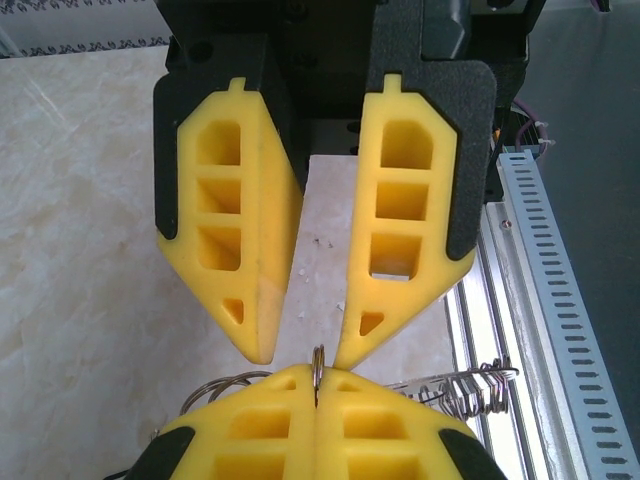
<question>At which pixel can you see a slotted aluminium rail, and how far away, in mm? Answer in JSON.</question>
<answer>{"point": [560, 280], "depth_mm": 389}</answer>
